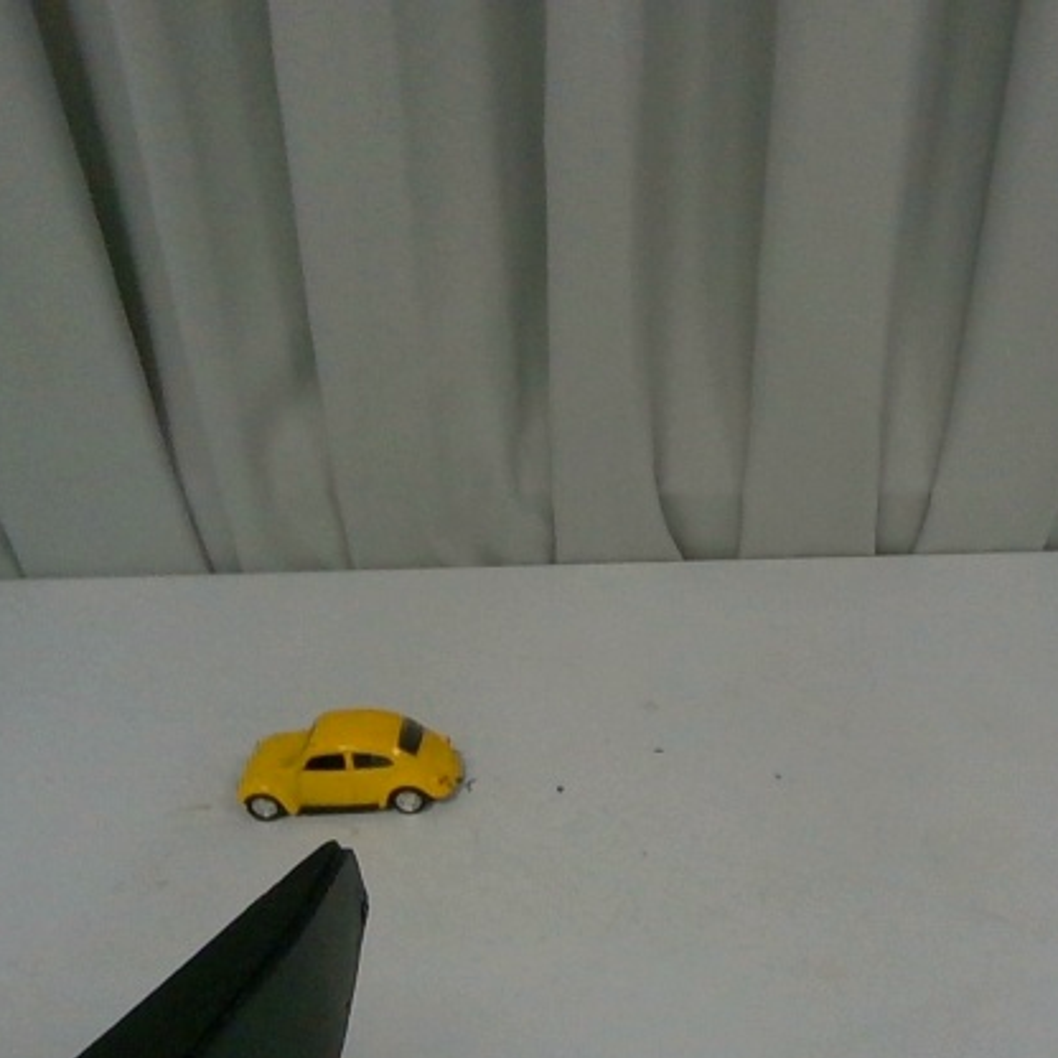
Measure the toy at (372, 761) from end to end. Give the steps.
True span ~ 9.5 cm
Edge pixels: (248, 768), (459, 757)
Span in pixels = sqrt((459 - 248)**2 + (768 - 757)**2) = 211 px
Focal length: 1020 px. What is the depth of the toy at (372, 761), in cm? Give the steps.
Distance from the camera = focal length * true span / span in pixels = 1020 * 9.5 / 211 = 45.9 cm
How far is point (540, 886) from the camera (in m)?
0.455
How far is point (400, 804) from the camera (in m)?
0.476
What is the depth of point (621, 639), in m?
0.641
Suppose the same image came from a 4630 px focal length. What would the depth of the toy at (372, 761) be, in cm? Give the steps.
Distance from the camera = focal length * true span / span in pixels = 4630 * 9.5 / 211 = 208.5 cm
